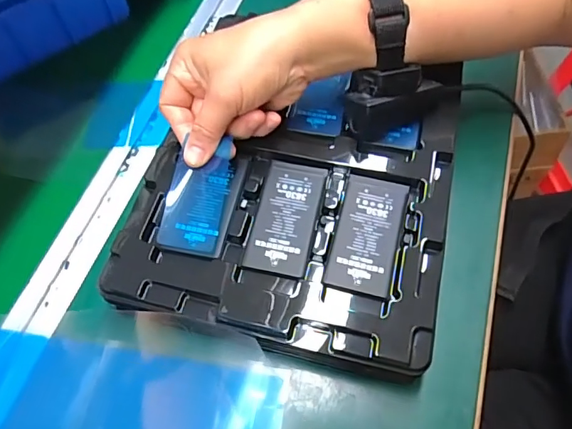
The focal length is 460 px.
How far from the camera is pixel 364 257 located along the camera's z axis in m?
0.312

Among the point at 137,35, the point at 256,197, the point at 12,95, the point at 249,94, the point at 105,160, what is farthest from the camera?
the point at 137,35

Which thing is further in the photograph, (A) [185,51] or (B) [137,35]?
(B) [137,35]

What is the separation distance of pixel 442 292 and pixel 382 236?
79mm

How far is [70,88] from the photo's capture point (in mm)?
511

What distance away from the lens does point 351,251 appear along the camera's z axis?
0.314 metres

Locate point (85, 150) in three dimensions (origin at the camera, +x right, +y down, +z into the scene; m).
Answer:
(-0.182, -0.058, 0.422)

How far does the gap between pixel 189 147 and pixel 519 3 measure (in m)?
0.243

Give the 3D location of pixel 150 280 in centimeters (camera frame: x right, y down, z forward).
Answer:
(-8.9, 4.3, 30.6)

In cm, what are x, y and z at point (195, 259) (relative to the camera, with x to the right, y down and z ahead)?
(-6.2, 3.1, 31.8)

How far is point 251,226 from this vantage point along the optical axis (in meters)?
0.328

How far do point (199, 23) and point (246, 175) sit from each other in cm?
25.2

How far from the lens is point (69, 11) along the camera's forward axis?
462mm

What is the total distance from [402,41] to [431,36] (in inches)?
0.91

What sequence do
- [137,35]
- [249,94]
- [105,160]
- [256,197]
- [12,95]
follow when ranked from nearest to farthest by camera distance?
[249,94], [256,197], [105,160], [12,95], [137,35]

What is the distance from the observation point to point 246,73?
0.294 meters

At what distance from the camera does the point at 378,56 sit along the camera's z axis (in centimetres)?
32.5

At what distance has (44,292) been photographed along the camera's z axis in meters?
0.357

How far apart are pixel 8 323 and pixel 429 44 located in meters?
0.366

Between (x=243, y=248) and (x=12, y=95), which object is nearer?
(x=243, y=248)

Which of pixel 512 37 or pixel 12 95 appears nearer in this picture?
pixel 512 37

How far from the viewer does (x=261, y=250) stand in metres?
0.317

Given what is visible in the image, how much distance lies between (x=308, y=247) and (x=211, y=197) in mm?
80
